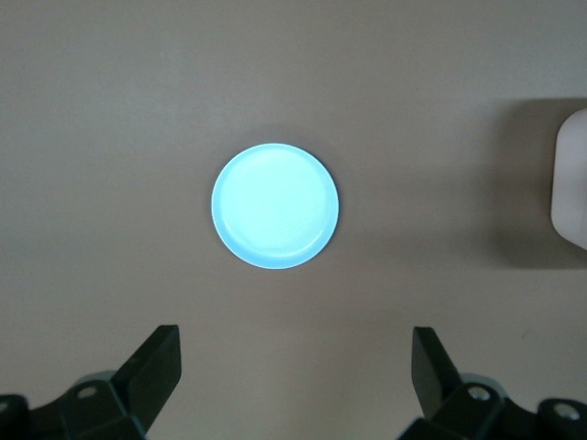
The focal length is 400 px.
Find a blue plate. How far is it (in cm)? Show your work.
Pixel: (275, 207)
Endpoints: (211, 206), (339, 206)
Apparent size = 339 - 211 = 128 px
True size ≈ 18.7 cm
Depth = focal length · true size / apparent size = 400 · 18.7 / 128 = 58.4 cm
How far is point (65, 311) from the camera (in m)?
0.613
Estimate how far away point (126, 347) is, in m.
0.623
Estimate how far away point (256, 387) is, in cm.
63.5
